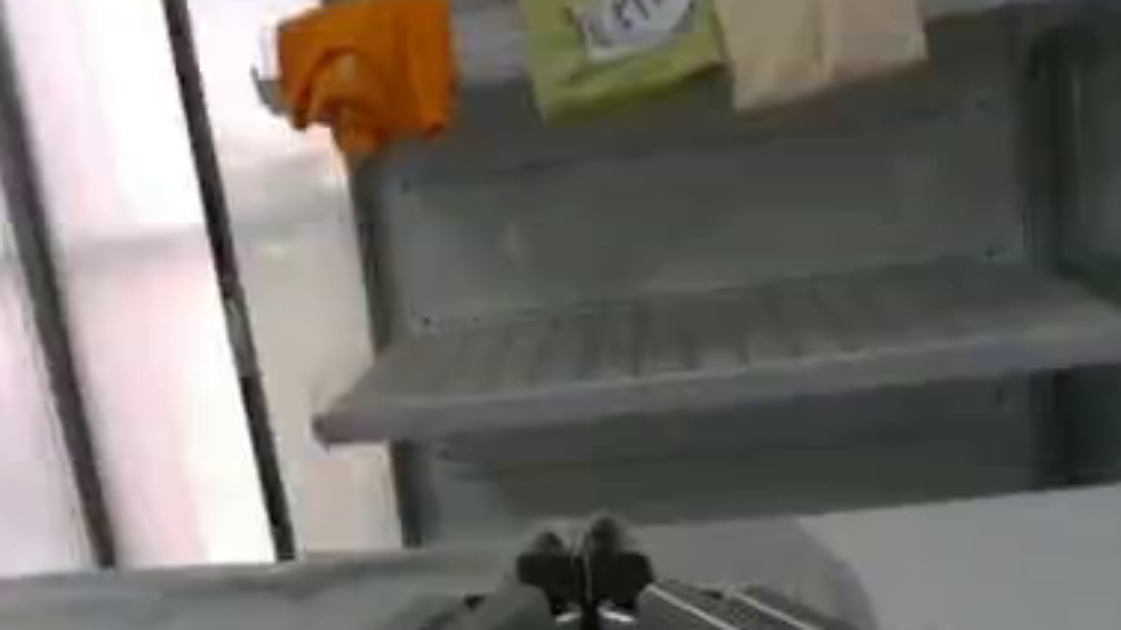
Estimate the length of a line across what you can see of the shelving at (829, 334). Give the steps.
Real size: about 87.1 cm
Edge pixels: (353, 387), (1113, 303)
Apparent size = sqrt((1113 - 353)^2 + (387 - 303)^2) = 765 px
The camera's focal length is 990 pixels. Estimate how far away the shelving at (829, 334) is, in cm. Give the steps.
Distance from the camera = focal length * real size / apparent size = 990 * 87.1 / 765 = 112.7 cm
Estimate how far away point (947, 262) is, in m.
1.345
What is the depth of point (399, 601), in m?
0.476
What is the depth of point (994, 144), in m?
1.315
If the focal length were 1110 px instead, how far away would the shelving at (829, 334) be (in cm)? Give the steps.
Distance from the camera = focal length * real size / apparent size = 1110 * 87.1 / 765 = 126.4 cm
